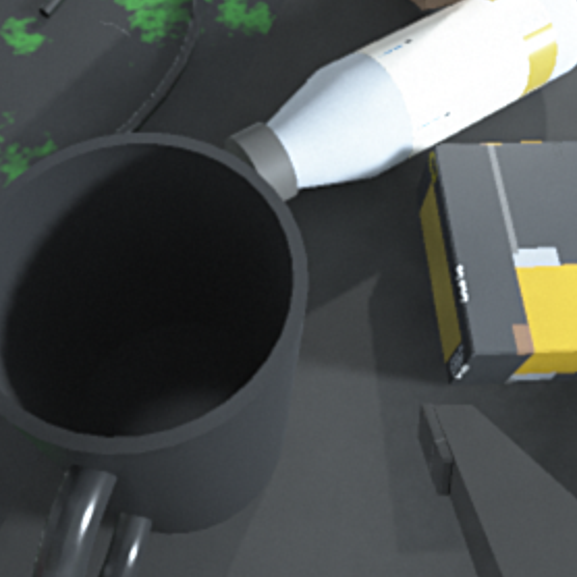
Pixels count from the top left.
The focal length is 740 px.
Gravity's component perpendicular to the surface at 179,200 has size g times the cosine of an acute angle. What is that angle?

About 90°.

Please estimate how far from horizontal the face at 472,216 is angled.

About 0°.

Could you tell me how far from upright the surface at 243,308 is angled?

About 0°.

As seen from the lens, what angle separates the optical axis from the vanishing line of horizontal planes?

About 65°.

